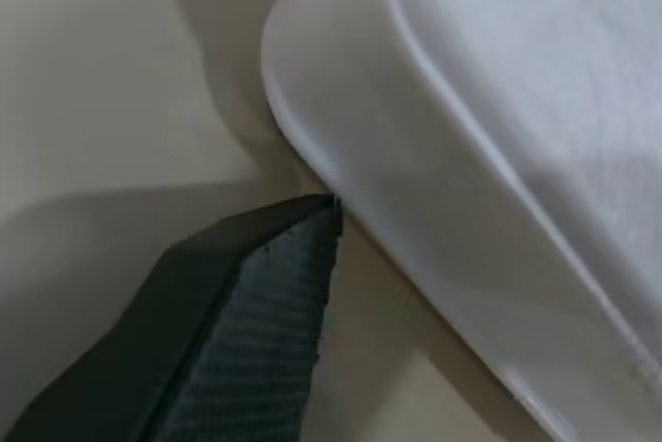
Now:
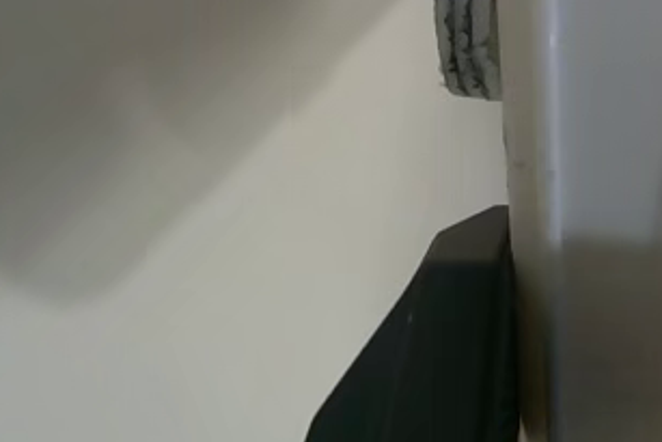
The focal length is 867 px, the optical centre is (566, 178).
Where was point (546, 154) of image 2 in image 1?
moved
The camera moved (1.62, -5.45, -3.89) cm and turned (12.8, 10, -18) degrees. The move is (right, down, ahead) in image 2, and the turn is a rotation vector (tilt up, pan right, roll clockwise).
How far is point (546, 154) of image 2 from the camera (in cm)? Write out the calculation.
Same point in image 1: it moved, so can't triangulate
Depth ≈ 6.9 cm
